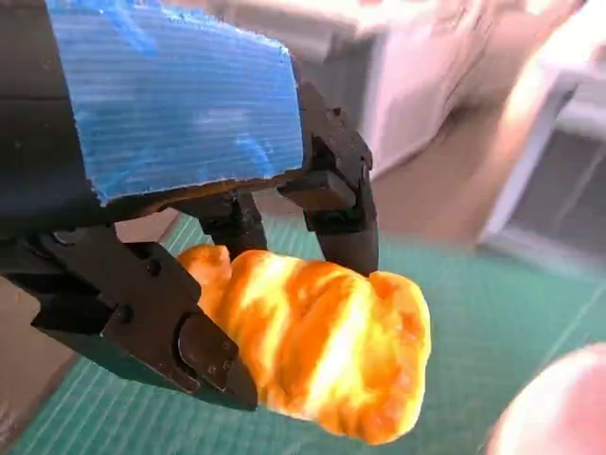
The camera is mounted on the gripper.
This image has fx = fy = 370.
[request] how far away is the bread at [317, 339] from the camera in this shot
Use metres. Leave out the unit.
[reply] 0.093
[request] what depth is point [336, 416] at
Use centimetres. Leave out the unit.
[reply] 8.9
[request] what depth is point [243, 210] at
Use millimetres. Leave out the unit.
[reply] 135
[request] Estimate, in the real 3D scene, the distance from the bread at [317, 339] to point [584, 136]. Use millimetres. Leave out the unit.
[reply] 958
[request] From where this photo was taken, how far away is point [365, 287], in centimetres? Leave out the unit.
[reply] 10.6
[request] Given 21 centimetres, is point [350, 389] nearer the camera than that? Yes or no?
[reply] Yes
